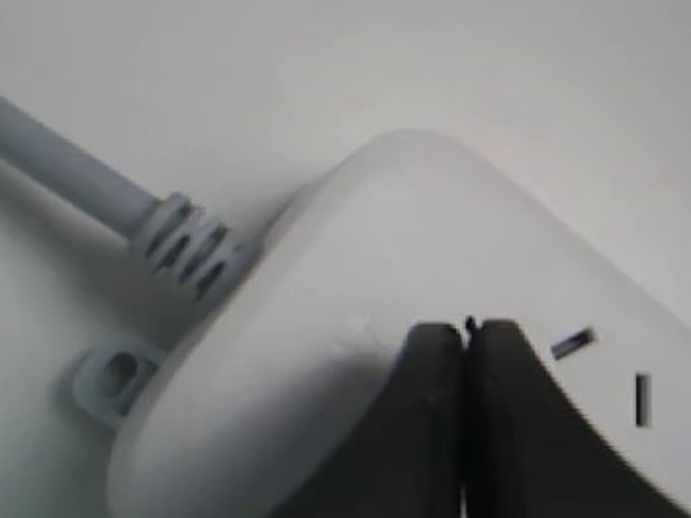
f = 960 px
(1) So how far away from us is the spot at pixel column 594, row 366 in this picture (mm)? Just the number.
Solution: 137
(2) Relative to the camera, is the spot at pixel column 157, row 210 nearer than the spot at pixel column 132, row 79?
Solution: yes
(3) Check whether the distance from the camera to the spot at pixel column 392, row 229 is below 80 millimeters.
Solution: no
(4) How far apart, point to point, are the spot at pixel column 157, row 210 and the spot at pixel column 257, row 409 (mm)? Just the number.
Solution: 30
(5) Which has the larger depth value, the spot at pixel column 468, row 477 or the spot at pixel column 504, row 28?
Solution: spot at pixel column 504, row 28
